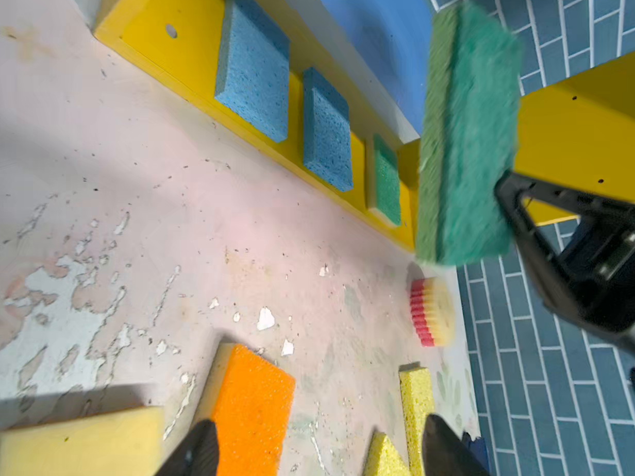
Suppose you skip the light blue sponge at 252,68 except when it is farther from the camera than the green-topped sponge at 472,79. Do you skip the light blue sponge at 252,68?
No.
Suppose the picture is spun 180°: on which side of the green-topped sponge at 472,79 does the light blue sponge at 252,68 land, left or right?
Right.
If the light blue sponge at 252,68 were moved to the other side of the green-topped sponge at 472,79, which way would it travel in the picture, left or right?
Right.
